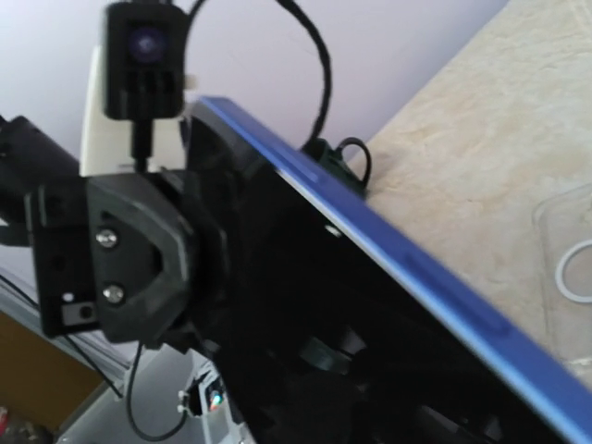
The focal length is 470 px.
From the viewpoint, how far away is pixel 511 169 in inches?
17.24

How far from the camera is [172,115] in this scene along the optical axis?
0.640ft

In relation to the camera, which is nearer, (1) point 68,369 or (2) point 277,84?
(2) point 277,84

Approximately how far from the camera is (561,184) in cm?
38.1

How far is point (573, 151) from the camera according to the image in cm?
39.1

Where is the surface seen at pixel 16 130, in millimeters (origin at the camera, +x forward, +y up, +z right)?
(236, 51, -152)

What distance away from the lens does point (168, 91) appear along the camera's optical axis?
0.623 ft

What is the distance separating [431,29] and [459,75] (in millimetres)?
125

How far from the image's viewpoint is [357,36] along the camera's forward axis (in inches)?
26.52

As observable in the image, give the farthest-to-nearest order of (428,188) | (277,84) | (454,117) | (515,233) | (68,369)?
(68,369) → (277,84) → (454,117) → (428,188) → (515,233)

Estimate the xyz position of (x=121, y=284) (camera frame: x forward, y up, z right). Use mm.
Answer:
(167, -23, -62)

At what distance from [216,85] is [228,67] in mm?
31

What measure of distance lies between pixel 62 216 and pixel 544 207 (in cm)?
37.2

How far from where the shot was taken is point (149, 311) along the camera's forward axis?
14.5 centimetres

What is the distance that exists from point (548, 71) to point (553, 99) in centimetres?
5.7

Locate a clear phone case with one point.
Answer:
(569,269)

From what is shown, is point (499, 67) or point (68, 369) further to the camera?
point (68, 369)

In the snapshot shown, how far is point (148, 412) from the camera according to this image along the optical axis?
617mm
